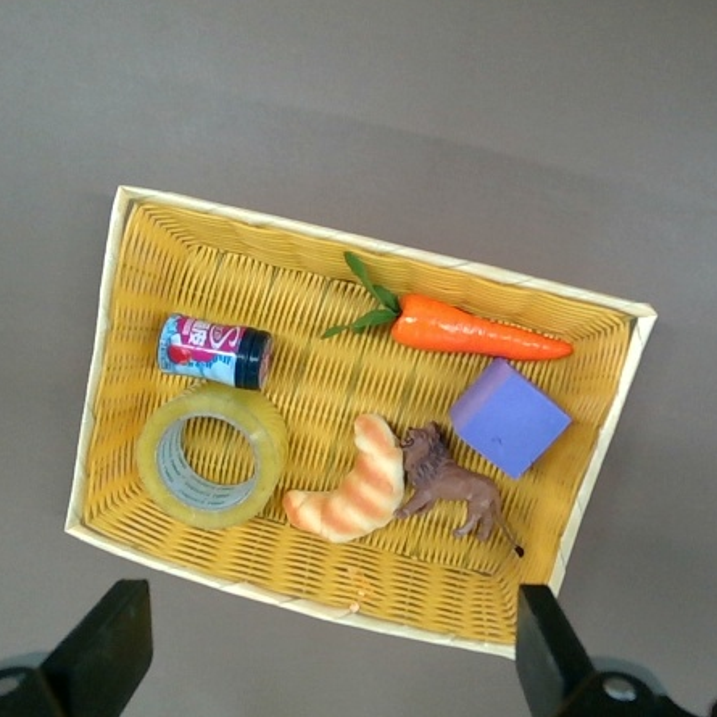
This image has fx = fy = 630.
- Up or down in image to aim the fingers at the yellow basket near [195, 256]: up
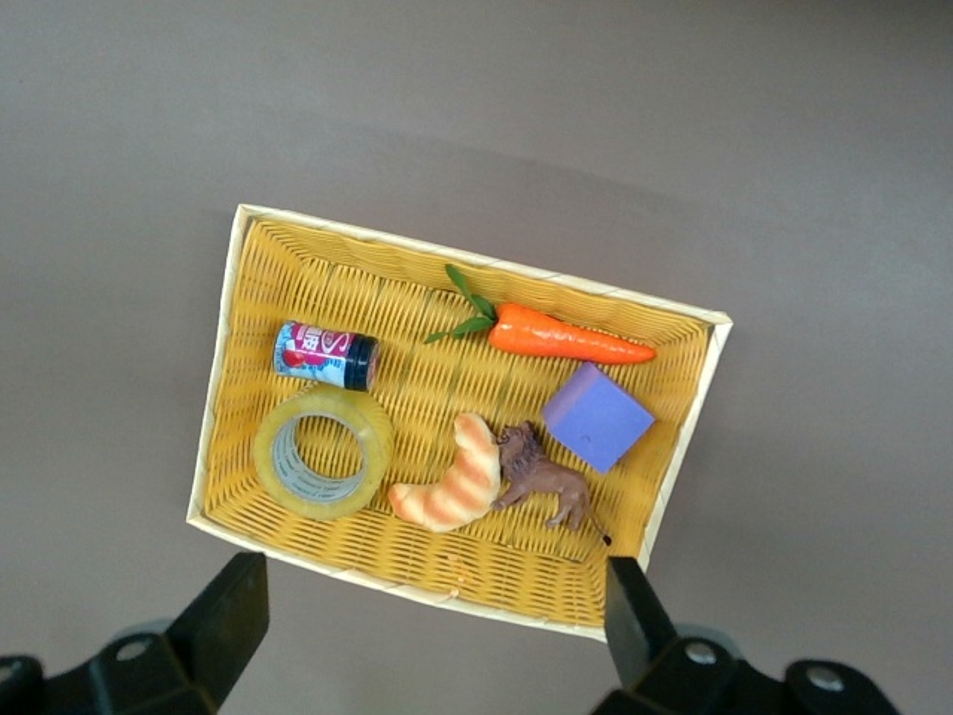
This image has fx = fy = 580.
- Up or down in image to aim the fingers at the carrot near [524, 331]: up
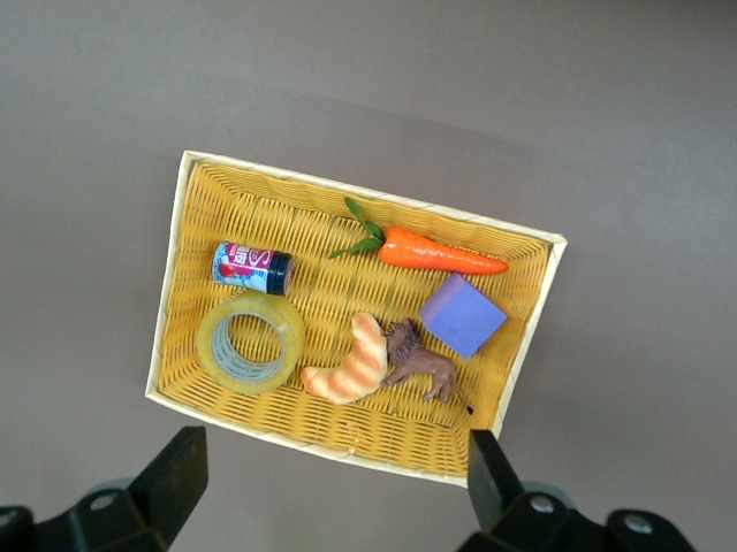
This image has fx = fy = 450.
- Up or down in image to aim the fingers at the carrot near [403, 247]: up
